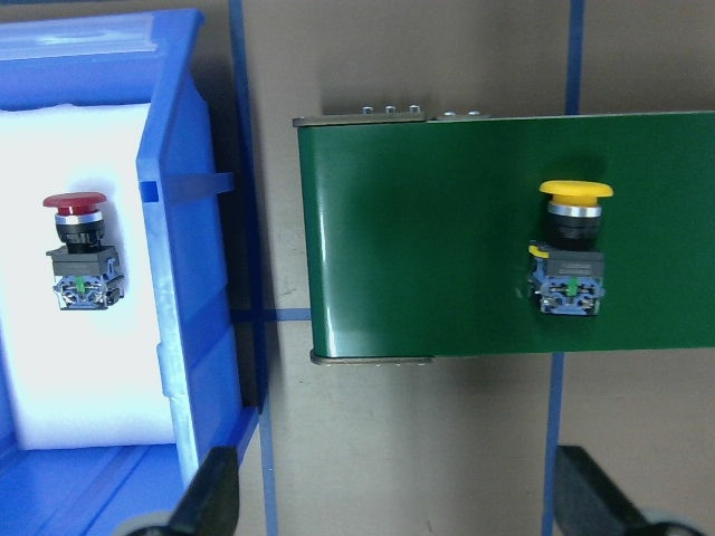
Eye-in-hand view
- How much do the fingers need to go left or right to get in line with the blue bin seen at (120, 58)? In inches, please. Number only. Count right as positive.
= -6.2
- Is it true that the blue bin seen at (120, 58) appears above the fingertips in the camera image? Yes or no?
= yes
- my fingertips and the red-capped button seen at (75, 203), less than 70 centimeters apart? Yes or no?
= yes
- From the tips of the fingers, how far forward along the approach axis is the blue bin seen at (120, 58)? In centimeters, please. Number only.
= 17.0
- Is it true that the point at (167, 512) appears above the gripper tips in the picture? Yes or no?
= no
